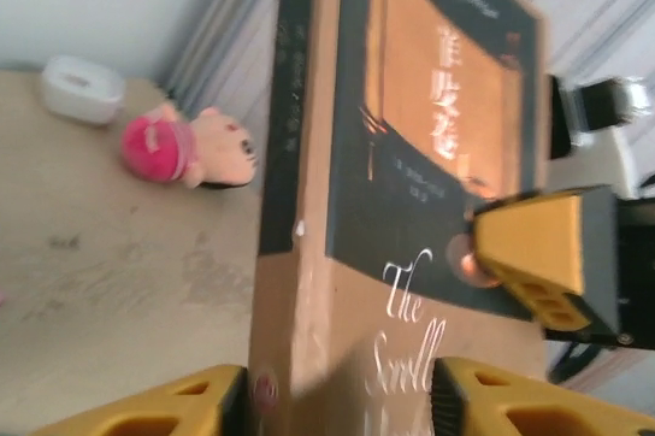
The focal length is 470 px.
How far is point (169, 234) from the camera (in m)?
0.557
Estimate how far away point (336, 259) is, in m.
0.105
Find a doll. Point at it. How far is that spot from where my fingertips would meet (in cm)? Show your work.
Where the fingertips would meet: pixel (337, 380), depth ≈ 9.4 cm
Doll: pixel (208, 151), depth ≈ 61.1 cm
Ahead = object depth − fingertip depth = 61.1 − 9.4 = 51.7 cm
Right of the fingertips ≈ -16.3 cm
Down from the fingertips ≈ -10.9 cm
Distance = √(ahead² + right² + down²) = √(51.7² + (-16.3)² + (-10.9)²) = 55.3 cm
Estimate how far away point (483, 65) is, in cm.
17.6
